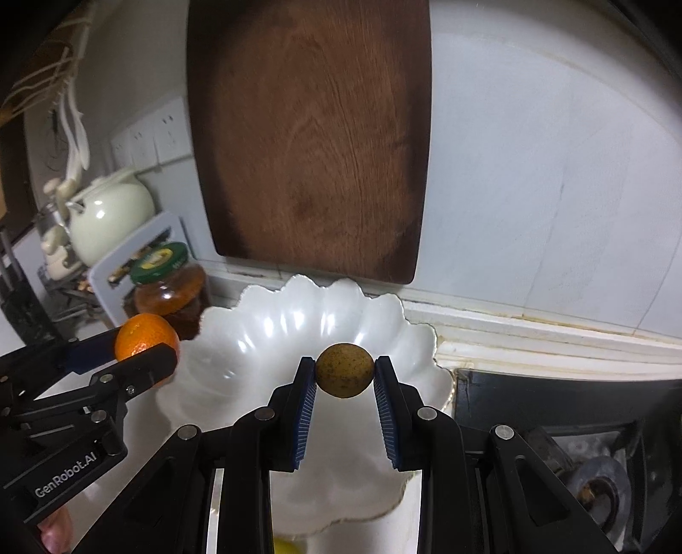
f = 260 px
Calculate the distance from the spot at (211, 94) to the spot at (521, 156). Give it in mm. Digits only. 325
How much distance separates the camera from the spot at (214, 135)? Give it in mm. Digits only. 229
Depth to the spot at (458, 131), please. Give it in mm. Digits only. 191
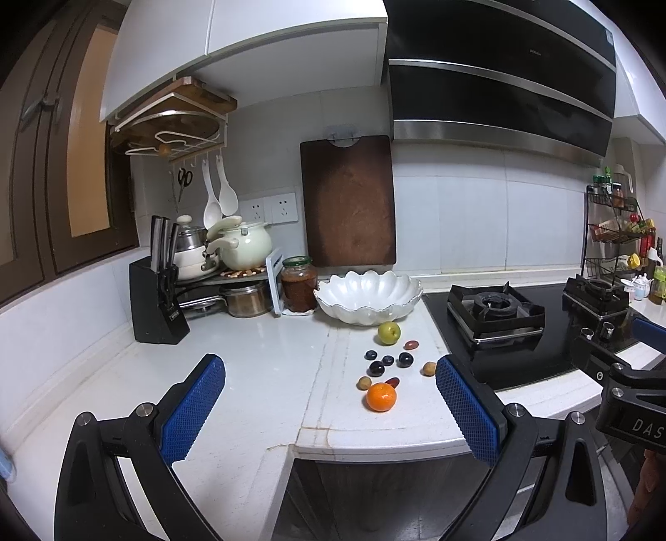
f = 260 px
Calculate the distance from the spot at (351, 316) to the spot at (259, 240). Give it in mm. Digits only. 340
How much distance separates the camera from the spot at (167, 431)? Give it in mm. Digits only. 60
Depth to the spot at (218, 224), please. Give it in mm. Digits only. 647
